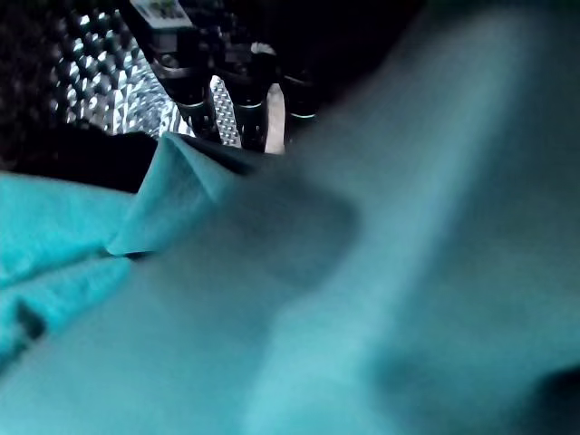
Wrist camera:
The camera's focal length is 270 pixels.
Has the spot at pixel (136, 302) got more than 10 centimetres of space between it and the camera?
no
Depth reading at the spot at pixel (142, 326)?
7.8 centimetres from the camera.
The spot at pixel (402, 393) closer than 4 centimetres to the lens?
no
